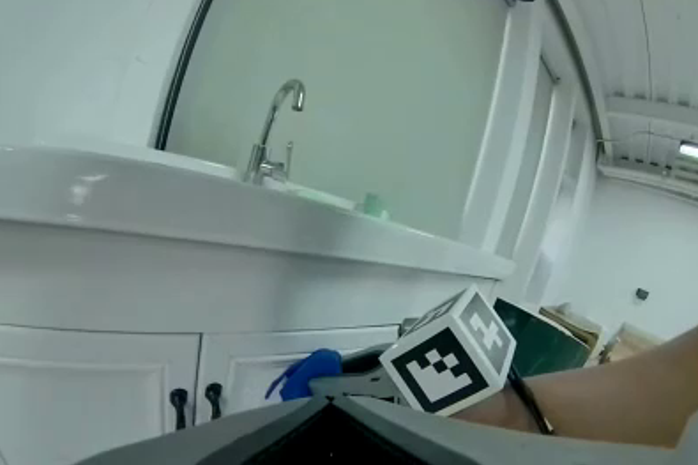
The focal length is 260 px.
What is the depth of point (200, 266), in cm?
21.8
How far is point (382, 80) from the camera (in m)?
0.962
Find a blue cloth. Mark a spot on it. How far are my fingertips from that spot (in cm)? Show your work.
Where the fingertips would meet: pixel (352, 389), depth ≈ 11.0 cm
Blue cloth: pixel (326, 363), depth ≈ 29.6 cm
Forward = object depth - fingertip depth = 29.6 - 11.0 = 18.6 cm
Right of the fingertips ≈ -1.7 cm
Down from the fingertips ≈ 5.7 cm
Total distance = sqrt(forward^2 + right^2 + down^2) = sqrt(18.6^2 + (-1.7)^2 + 5.7^2) = 19.5 cm
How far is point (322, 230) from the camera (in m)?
0.243
